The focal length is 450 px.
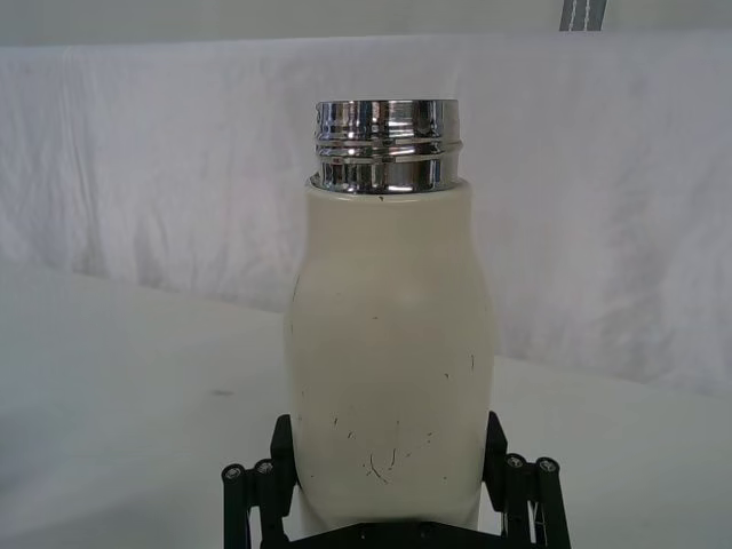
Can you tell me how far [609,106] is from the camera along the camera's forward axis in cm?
41.6

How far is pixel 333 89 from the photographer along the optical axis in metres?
0.50

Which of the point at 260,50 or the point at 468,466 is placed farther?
the point at 260,50

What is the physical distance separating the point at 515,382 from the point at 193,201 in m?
0.47

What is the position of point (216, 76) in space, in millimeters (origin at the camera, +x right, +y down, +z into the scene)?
(-187, -250, 544)

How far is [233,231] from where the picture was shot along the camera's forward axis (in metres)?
0.60

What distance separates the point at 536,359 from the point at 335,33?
0.59 m

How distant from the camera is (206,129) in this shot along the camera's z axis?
0.57 meters

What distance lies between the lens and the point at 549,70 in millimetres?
422

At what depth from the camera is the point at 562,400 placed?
0.39 meters

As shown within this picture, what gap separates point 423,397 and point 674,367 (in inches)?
17.84

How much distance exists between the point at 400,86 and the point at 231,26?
0.49 meters

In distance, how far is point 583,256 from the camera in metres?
0.46

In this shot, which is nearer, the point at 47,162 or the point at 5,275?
the point at 5,275

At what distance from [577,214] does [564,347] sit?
0.14 meters

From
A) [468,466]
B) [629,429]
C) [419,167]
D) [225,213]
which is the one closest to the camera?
[419,167]

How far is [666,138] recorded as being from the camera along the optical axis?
1.342 feet

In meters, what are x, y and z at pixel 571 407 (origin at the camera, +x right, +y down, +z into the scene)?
(0.168, 0.106, 0.375)

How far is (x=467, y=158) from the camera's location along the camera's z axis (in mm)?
467

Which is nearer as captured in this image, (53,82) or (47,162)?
(53,82)

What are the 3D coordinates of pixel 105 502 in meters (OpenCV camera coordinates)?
(-0.160, 0.134, 0.270)

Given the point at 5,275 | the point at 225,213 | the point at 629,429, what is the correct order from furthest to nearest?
the point at 5,275 > the point at 225,213 > the point at 629,429

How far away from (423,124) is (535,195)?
0.38 meters
